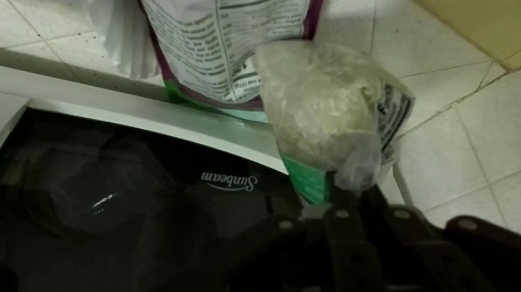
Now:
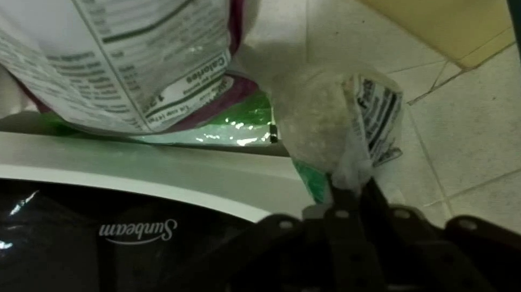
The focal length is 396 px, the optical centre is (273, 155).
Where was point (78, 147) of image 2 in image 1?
[188, 112]
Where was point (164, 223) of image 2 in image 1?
[248, 178]
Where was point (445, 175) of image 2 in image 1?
[488, 163]
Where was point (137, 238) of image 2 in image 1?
[228, 186]
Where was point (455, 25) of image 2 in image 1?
[498, 28]
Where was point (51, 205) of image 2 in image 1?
[164, 155]
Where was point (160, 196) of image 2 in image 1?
[245, 157]
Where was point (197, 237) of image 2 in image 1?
[271, 194]
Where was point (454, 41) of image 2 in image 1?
[498, 43]
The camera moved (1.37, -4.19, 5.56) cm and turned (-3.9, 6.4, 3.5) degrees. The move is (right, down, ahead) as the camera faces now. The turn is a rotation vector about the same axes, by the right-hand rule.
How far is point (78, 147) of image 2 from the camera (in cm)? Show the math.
Match in image 1: (188, 112)
Lens distortion: small
Corrected for the turn = (188, 112) rotated by (3.9, -6.4, -3.5) degrees = (136, 90)
Disparity in x = 136 − 78 = 58 px
Pixels from centre = 136 − 273 = -137 px
Depth = (focal length × move right − pixels from centre × move ahead) / disparity = (396 × 1.37 − (-137) × 5.56) / 58 = (542.52 − (-761.72)) / 58 = 1304.24 / 58 = 22.5 cm
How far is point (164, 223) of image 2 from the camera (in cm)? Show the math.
Match in image 1: (248, 178)
Lens distortion: small
Corrected for the turn = (248, 178) rotated by (3.9, -6.4, -3.5) degrees = (204, 154)
Disparity in y = 154 − 223 = -69 px
Pixels from centre = 154 − 155 = -1 px
Depth = (focal length × move down − pixels from centre × move ahead) / disparity = (396 × (-4.19) − (-1) × 5.56) / (-69) = (-1659.24 − (-5.56)) / (-69) = -1653.68 / (-69) = 24.0 cm
